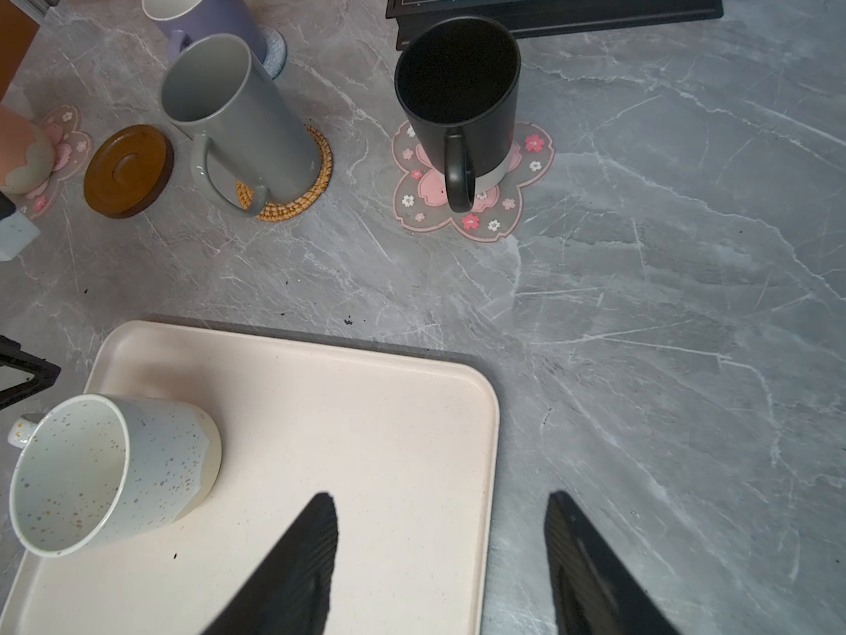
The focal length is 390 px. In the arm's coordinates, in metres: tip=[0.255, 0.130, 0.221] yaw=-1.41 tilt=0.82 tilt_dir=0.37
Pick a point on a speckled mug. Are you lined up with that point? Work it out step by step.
Speckled mug: at (148, 458)
Going straight down, the gripper lands at: (498, 458)
Error right in the image: about -0.220 m
Error up in the image: about 0.004 m
Image right, in the arm's axes = (cos(yaw), sin(yaw)) = (cos(-1.41), sin(-1.41)) = (0.160, -0.987)
Image up, in the arm's axes = (-sin(yaw), cos(yaw)) = (0.987, 0.160)
Move = error right * image right + error up * image up = -0.220 * (0.160, -0.987) + 0.004 * (0.987, 0.160) = (-0.031, 0.218) m
Goal = tip + move = (0.255, 0.130) + (-0.031, 0.218) = (0.224, 0.348) m
Length of the move = sqrt((-0.031)^2 + 0.218^2) = 0.220 m
Lined up (within 0.02 m)? 0.220 >= 0.02, so no
